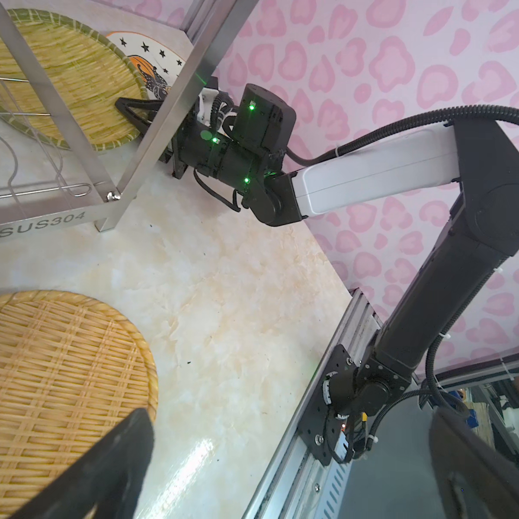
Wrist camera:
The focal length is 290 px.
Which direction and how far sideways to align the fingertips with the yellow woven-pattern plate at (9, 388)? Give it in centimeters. Roughly 22.1cm to the left for the yellow woven-pattern plate at (9, 388).
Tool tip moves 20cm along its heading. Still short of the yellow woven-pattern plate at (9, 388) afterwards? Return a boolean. false
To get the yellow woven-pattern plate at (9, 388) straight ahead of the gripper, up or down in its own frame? To aim directly at the yellow woven-pattern plate at (9, 388), the end effector must shift, in its own frame, down.
